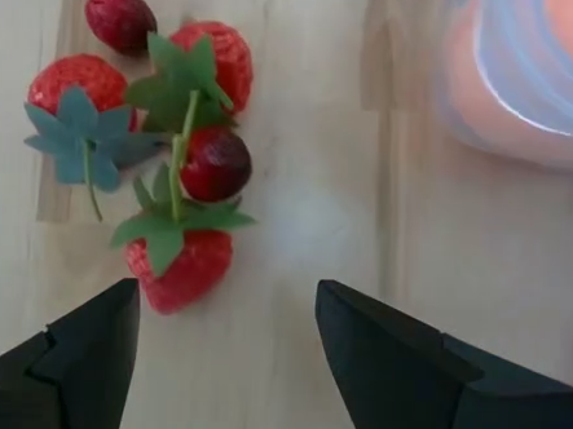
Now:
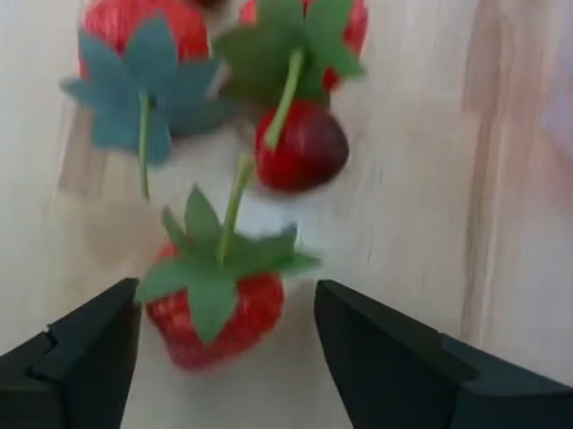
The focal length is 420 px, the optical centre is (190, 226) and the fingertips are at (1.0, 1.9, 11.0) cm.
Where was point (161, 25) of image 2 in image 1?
[78, 89]
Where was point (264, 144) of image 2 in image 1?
[180, 164]
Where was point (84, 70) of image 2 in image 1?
[37, 128]
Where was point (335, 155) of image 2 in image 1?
[241, 166]
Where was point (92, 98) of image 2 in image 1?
[50, 148]
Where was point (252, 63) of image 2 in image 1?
[160, 105]
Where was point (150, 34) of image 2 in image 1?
[72, 97]
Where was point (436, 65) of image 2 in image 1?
[335, 72]
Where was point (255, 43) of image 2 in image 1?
[157, 89]
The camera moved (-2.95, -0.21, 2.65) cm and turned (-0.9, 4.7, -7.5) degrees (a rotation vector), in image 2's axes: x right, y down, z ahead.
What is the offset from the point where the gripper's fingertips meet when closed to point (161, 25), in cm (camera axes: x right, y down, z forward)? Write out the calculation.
Same point in image 1: (78, 89)
Lens distortion: small
With the camera's turn undone = (78, 89) rotated by (0.9, -4.7, 7.5) degrees = (60, 62)
Shift in x = 60 - 161 = -101 px
Pixels from centre = 60 - 190 = -130 px
Depth = (focal length * move right - pixels from centre * move ahead) / shift = (420 * (-2.95) - (-130) * 2.65) / (-101) = (-1239 - (-344.5)) / (-101) = -894.5 / (-101) = 8.9 cm
Right of the camera = (x - centre x) * depth / focal length = (161 - 190) * 8.9 / 420 = -0.6 cm
Down from the camera = (y - centre y) * depth / focal length = (25 - 226) * 8.9 / 420 = -4.3 cm
From the fingertips = (right, down, depth) - fingertips = (-0.6, -4.3, 8.9) - (1.0, 1.9, 11.0) = (-1.6, -6.2, -2.1) cm
Between the fingers? no
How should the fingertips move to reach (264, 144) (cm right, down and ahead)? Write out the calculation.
Same point in image 1: (180, 164)
Lens distortion: small
With the camera's turn undone = (180, 164) rotated by (0.9, -4.7, 7.5) degrees = (154, 154)
Shift in x = 154 - 264 = -110 px
Pixels from centre = 154 - 190 = -36 px
Depth = (focal length * move right - pixels from centre * move ahead) / shift = (420 * (-2.95) - (-36) * 2.65) / (-110) = (-1239 - (-95.4)) / (-110) = -1143.6 / (-110) = 10.4 cm
Right of the camera = (x - centre x) * depth / focal length = (264 - 190) * 10.4 / 420 = 1.8 cm
Down from the camera = (y - centre y) * depth / focal length = (144 - 226) * 10.4 / 420 = -2.0 cm
From the fingertips = (right, down, depth) - fingertips = (1.8, -2.0, 10.4) - (1.0, 1.9, 11.0) = (0.8, -3.9, -0.6) cm
Between the fingers? no
